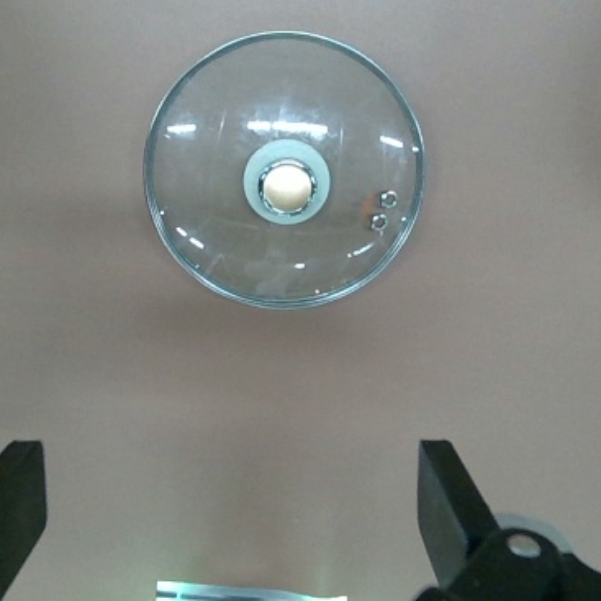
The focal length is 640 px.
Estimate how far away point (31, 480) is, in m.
0.145
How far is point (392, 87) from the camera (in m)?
0.523
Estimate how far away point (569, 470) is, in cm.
60.5
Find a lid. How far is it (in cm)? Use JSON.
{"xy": [285, 167], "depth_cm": 48.6}
